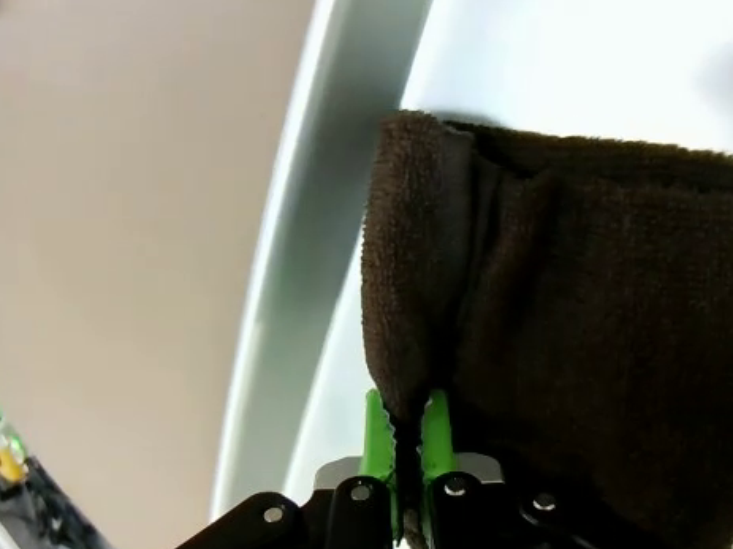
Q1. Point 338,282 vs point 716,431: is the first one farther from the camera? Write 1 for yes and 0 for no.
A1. 1

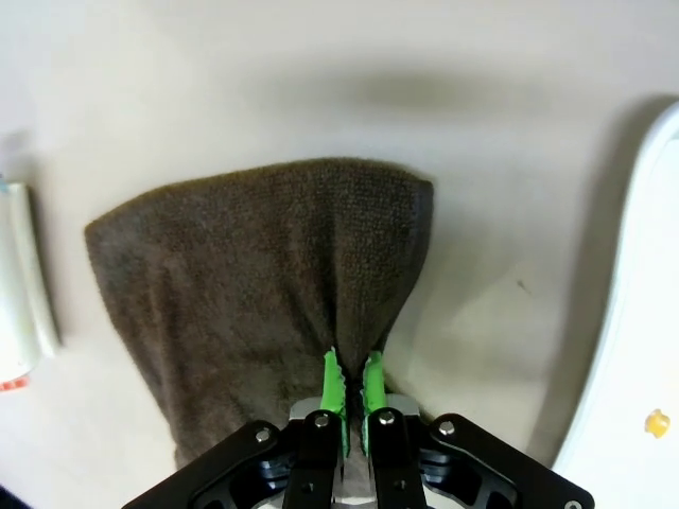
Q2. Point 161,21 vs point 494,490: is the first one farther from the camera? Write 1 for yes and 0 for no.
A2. 1

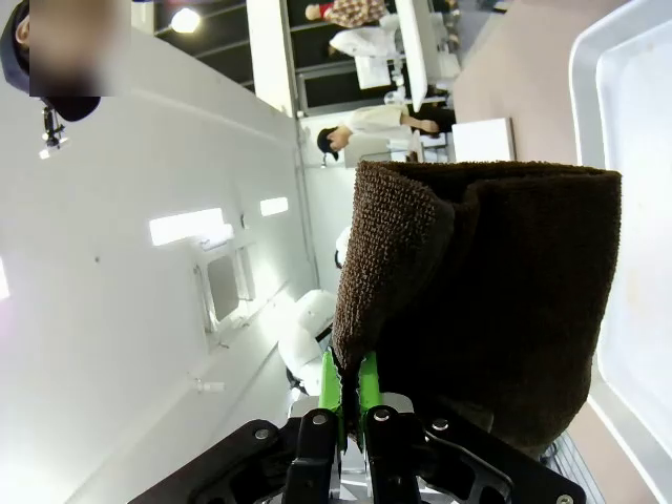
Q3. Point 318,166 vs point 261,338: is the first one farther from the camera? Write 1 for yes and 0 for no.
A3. 1

